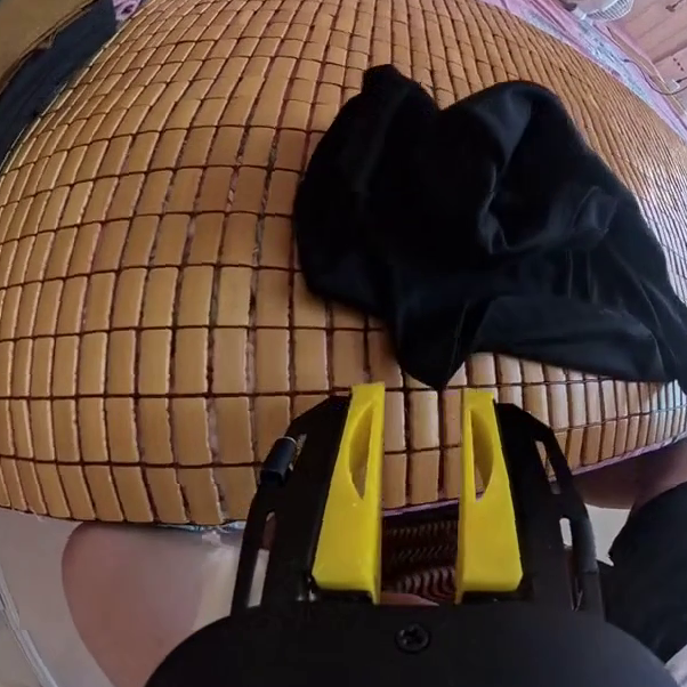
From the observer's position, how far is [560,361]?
0.799 feet

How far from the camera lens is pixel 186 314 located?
0.212 metres

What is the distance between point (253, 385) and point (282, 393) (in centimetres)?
1.9

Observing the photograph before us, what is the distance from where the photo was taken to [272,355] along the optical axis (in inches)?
8.49

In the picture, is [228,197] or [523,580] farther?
[228,197]

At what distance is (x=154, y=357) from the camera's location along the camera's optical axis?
0.203 m

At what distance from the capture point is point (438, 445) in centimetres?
22.1

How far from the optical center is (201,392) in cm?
20.2

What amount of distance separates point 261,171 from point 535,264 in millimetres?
247

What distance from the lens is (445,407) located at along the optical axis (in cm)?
22.7

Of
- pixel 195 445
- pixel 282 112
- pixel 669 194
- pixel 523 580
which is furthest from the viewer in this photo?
pixel 669 194

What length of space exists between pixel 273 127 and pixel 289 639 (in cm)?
32.4

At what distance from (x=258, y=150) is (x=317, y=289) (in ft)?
0.451

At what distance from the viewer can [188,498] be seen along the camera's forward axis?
0.636 ft

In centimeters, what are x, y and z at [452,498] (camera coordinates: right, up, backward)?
(7.8, -11.6, -21.3)

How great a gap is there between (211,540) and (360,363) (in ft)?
0.568

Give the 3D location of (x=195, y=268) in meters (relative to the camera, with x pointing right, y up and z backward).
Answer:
(-0.106, 0.054, -0.220)

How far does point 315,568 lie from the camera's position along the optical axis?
0.060 m

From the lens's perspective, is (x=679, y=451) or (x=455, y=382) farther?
(x=679, y=451)

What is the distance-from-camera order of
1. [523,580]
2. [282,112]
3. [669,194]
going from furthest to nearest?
[669,194] > [282,112] > [523,580]

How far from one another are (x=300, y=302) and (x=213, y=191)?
117 mm

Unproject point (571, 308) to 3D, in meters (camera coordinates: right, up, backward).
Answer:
(0.206, 0.039, -0.247)

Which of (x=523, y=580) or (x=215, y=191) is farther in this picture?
(x=215, y=191)
